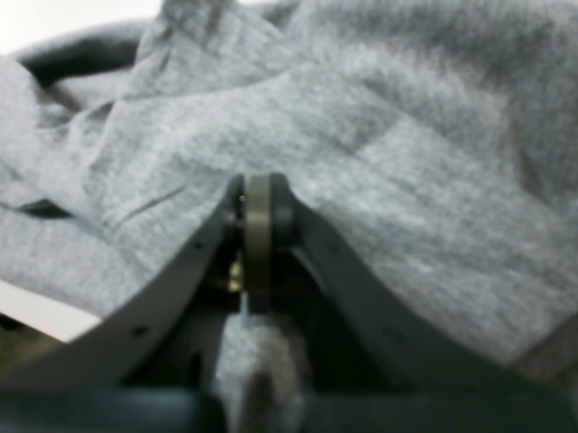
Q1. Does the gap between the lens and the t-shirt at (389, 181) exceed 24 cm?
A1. nope

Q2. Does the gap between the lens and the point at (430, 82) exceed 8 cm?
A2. yep

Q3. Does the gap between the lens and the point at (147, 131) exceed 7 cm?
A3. yep

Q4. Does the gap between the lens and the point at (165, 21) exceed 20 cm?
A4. nope

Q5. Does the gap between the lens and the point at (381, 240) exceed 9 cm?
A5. yep

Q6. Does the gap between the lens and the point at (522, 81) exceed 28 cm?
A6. nope

